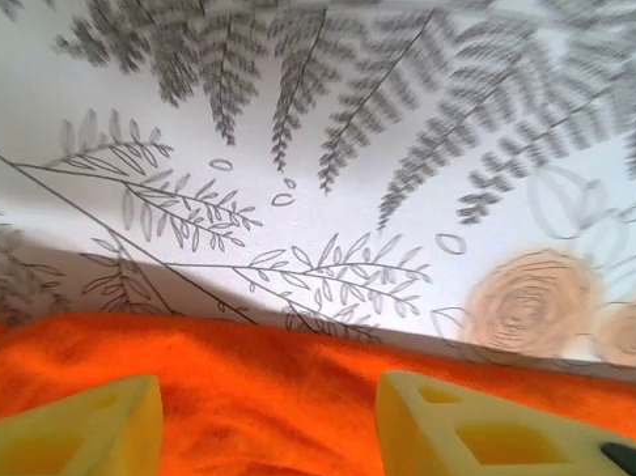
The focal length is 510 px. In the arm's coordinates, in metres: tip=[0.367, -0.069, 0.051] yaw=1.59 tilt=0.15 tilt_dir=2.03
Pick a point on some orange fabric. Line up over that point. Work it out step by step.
Orange fabric: pixel (271, 440)
Going straight down, the gripper lands at: (246, 288)
Error right in the picture ≈ 0.005 m
Error up in the picture ≈ -0.046 m
Picture right, in the arm's axes = (cos(yaw), sin(yaw)) = (cos(1.59), sin(1.59)) = (-0.019, 1.000)
Picture up, in the arm's axes = (-sin(yaw), cos(yaw)) = (-1.000, -0.019)
Move = error right · picture right + error up · picture up = 0.005 · (-0.019, 1.000) + (-0.046) · (-1.000, -0.019) = (0.046, 0.006) m
New position = tip + move = (0.367, -0.069) + (0.046, 0.006) = (0.413, -0.063) m
Length of the move = √(0.046² + 0.006²) = 0.046 m
Already lined up (within 0.02 m)? 0.046 ≥ 0.02, so no
